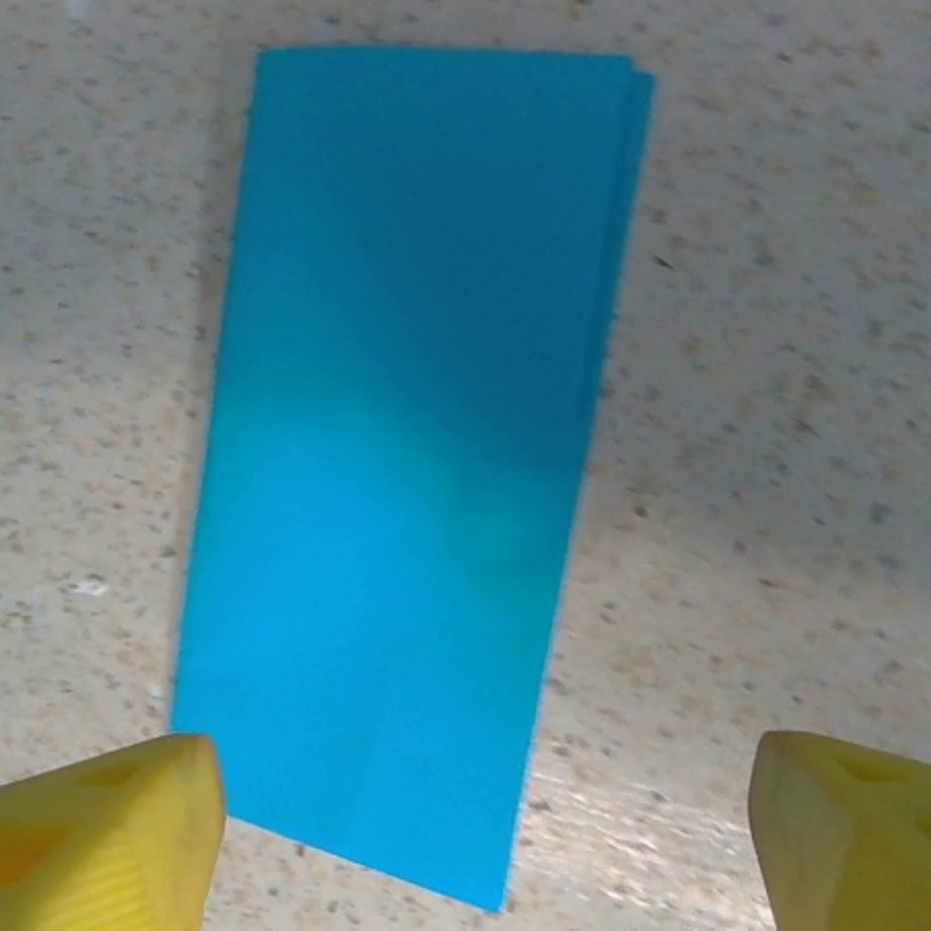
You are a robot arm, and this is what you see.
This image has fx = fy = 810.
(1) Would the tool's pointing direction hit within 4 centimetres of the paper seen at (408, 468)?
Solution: yes
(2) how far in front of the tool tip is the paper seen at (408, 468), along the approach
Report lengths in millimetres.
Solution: 108 millimetres
